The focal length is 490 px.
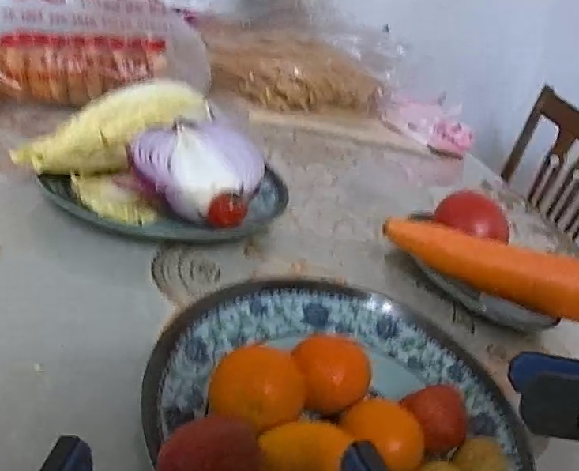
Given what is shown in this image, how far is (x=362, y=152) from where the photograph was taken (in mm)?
577

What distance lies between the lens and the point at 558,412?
123 mm

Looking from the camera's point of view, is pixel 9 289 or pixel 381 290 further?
pixel 381 290

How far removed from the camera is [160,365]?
174 mm

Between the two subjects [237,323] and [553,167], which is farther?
[553,167]

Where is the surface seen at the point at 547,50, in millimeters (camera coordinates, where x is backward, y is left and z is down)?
(-1380, -873, -645)

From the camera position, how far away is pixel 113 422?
166 millimetres

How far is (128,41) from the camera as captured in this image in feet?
1.457

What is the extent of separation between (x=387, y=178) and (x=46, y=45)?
377mm

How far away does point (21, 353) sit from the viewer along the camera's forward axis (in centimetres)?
17.9

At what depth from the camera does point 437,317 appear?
30.3 centimetres

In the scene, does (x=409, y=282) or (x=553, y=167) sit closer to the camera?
(x=409, y=282)

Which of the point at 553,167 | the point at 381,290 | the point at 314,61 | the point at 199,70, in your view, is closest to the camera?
the point at 381,290

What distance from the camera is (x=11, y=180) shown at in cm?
30.4

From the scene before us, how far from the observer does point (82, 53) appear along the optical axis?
42.3cm

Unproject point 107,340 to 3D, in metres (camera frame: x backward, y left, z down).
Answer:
(-0.203, 0.082, 0.046)

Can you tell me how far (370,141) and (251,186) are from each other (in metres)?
0.364

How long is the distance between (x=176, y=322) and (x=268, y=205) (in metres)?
0.148

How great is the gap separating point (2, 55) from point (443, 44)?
1201 millimetres

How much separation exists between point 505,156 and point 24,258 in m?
1.649

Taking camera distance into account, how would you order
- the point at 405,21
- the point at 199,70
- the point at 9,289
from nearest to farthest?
the point at 9,289
the point at 199,70
the point at 405,21

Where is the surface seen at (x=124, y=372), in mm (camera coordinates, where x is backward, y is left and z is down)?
(-190, 69, 57)

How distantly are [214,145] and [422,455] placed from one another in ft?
0.706
